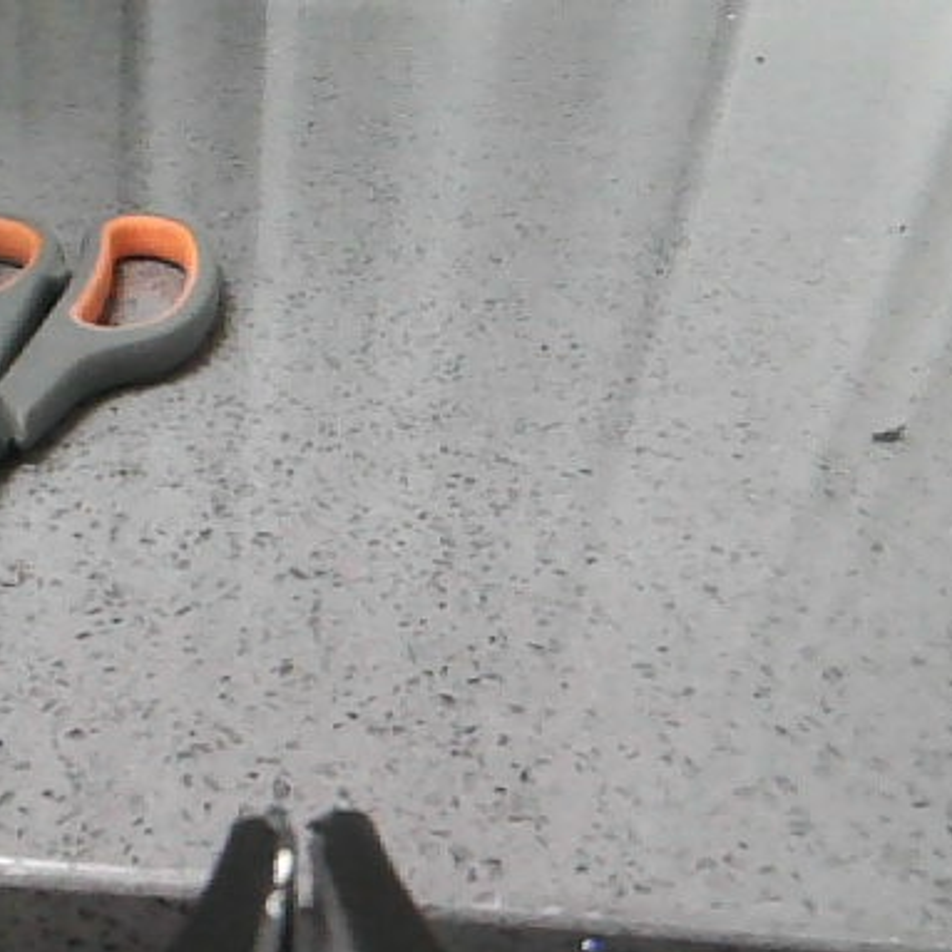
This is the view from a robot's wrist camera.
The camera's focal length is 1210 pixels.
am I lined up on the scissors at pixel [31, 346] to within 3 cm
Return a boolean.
False
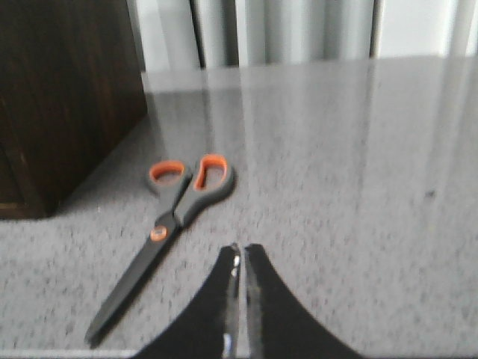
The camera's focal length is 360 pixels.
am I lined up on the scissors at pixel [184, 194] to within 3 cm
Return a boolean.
False
